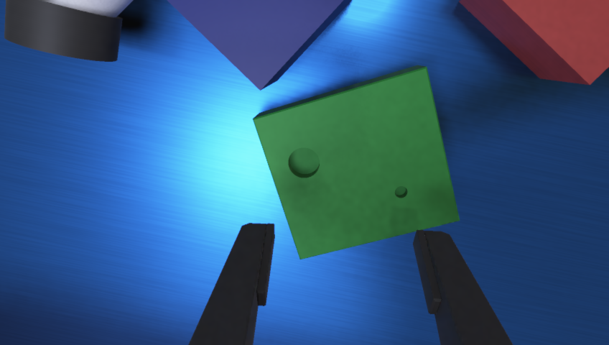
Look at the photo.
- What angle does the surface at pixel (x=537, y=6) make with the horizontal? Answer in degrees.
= 0
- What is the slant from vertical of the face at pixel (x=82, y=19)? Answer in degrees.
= 43
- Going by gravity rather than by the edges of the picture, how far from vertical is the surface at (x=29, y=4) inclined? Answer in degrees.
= 87
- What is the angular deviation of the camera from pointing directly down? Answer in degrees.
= 17
